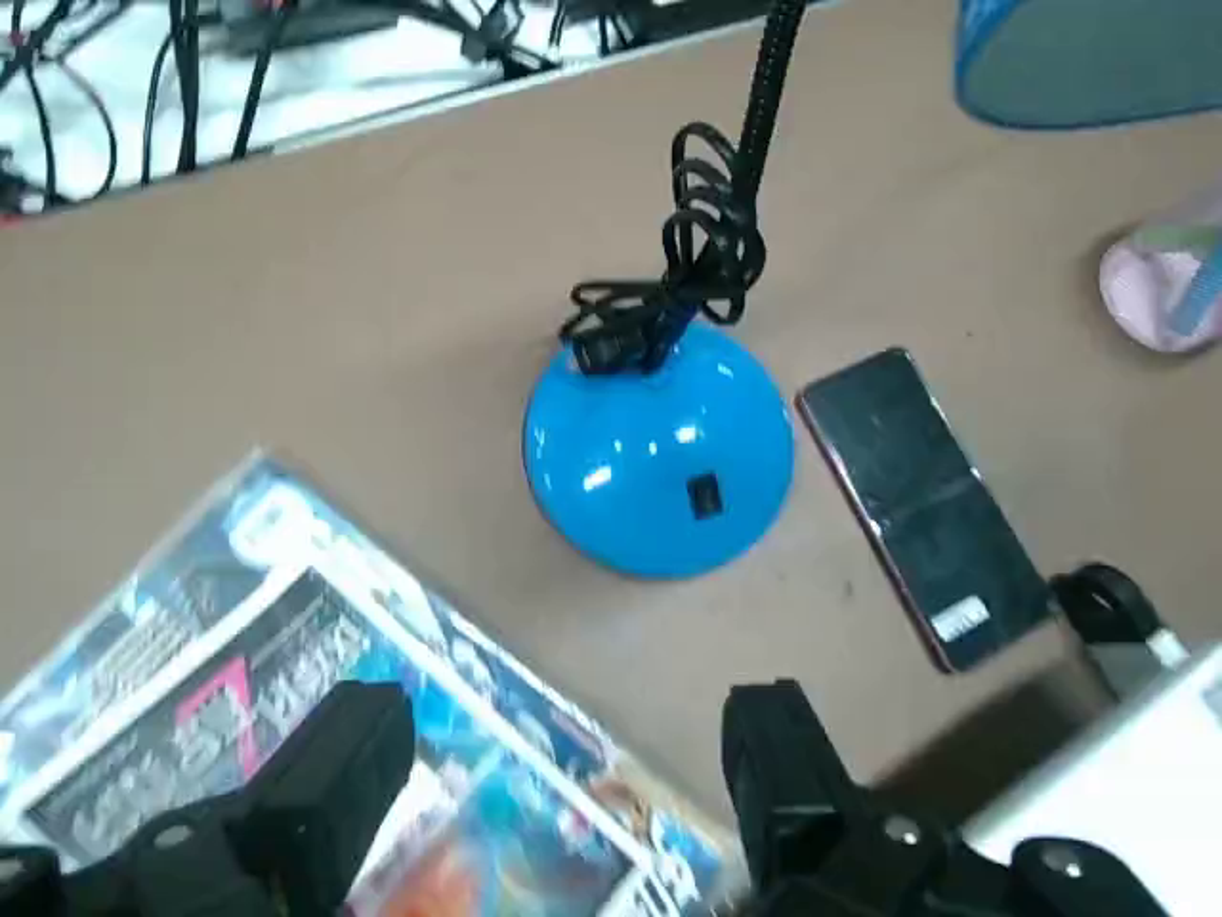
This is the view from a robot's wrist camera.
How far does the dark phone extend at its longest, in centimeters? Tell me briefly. 17 cm or so.
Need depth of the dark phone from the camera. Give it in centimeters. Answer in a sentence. Its depth is about 38 cm.
